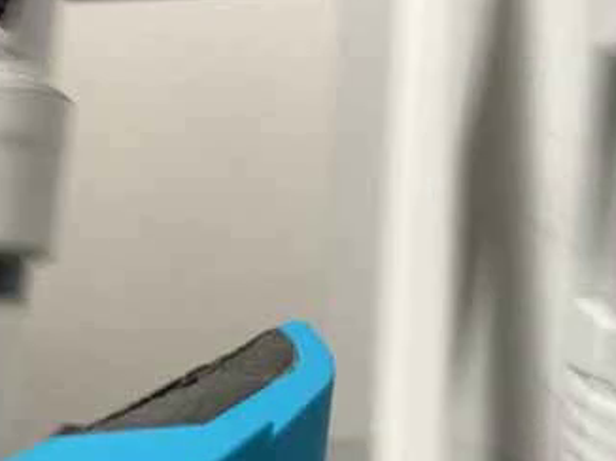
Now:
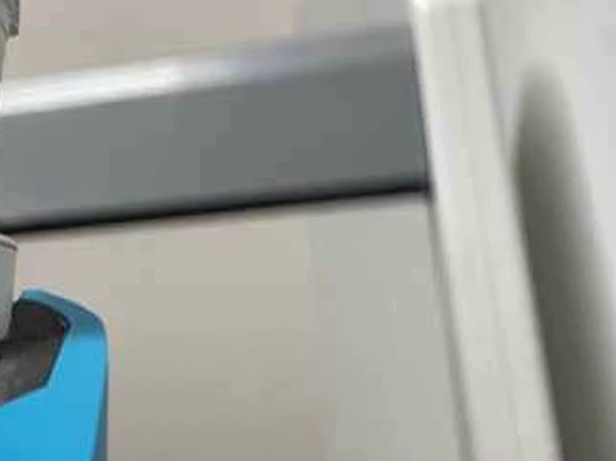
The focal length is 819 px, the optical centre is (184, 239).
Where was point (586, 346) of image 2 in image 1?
[514, 112]
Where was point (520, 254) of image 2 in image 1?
[458, 13]
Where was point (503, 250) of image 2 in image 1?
[444, 9]
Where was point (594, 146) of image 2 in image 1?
out of view
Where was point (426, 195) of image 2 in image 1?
out of view
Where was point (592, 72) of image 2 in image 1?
out of view
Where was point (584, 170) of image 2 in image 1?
out of view
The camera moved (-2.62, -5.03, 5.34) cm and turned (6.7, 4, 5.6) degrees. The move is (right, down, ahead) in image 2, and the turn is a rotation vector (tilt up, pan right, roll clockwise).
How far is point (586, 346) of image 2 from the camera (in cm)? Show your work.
Match in image 1: (514, 112)
Lens distortion: small
With the camera's turn undone = (514, 112) rotated by (-6.7, -4, -5.6) degrees = (437, 183)
Parallax in y = 183 − 346 = -163 px
Pixels from centre = 183 − 239 = -56 px
Depth = (focal length × move down − pixels from centre × move ahead) / parallax = (819 × (-5.03) − (-56) × 5.34) / (-163) = (-4119.57 − (-299.04)) / (-163) = -3820.53 / (-163) = 23.4 cm
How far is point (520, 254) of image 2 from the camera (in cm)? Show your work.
Match in image 1: (458, 13)
Lens distortion: small
With the camera's turn undone = (458, 13) rotated by (-6.7, -4, -5.6) degrees = (372, 95)
Parallax in y = 95 − 254 = -159 px
Pixels from centre = 95 − 239 = -144 px
Depth = (focal length × move down − pixels from centre × move ahead) / parallax = (819 × (-5.03) − (-144) × 5.34) / (-159) = (-4119.57 − (-768.96)) / (-159) = -3350.61 / (-159) = 21.1 cm
